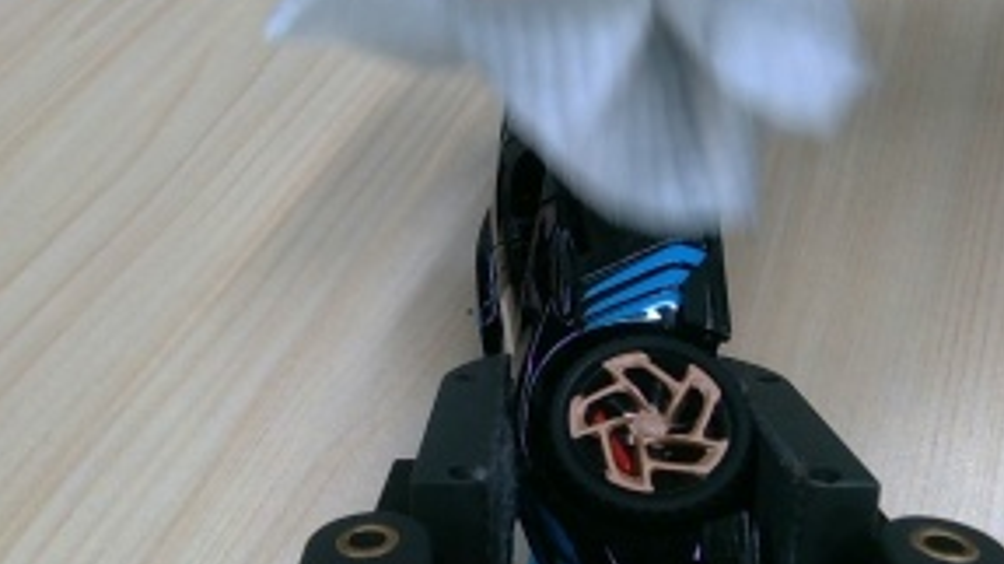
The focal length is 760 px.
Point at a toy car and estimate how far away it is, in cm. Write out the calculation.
Location: (599, 296)
Opposite edges: (521, 471), (749, 432)
Span in the image = √((749 − 521)² + (471 − 432)²) = 231 px
Physical span ≈ 2.6 cm
Depth = focal length × physical span ÷ span in the image = 760 × 2.6 ÷ 231 = 8.6 cm
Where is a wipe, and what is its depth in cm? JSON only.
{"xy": [652, 50], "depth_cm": 8.0}
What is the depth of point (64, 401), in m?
0.165
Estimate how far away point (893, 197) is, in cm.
17.8
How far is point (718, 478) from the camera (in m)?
0.082
